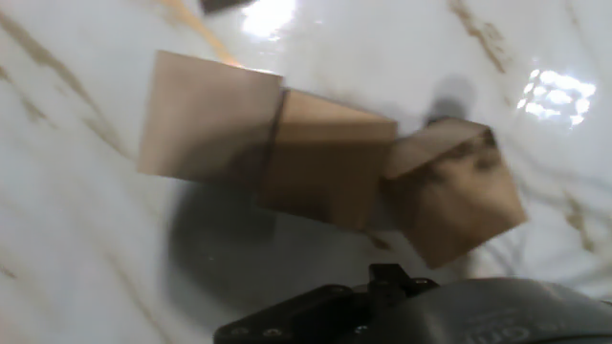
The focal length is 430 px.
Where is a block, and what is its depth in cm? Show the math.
Position in the image: (335, 139)
Edges: (311, 218), (343, 106)
Span in the image = √((343 - 311)² + (218 - 106)²) = 116 px
Actual span ≈ 5.8 cm
Depth = focal length × actual span / span in the image = 430 × 5.8 / 116 = 21.5 cm
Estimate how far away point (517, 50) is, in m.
0.27
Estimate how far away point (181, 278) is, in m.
0.28
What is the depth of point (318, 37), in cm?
25.6
